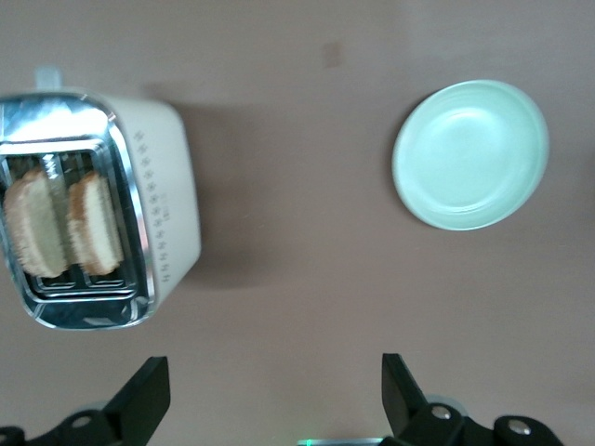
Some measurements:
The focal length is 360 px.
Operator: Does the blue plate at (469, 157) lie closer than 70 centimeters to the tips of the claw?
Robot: Yes.
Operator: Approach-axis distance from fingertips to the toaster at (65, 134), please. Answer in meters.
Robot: 0.177 meters.
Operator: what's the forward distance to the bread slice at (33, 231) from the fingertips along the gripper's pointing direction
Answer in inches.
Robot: 6.5 inches.
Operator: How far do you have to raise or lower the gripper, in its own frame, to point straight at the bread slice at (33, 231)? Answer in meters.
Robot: Up 0.043 meters.
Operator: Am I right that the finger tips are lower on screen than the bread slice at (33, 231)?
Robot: Yes.
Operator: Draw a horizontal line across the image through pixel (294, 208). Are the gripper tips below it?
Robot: Yes.
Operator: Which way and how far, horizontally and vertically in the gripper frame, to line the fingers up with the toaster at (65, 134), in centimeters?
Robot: Left 20.7 centimeters, then up 13.3 centimeters.
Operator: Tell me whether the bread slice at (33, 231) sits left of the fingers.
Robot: Yes.
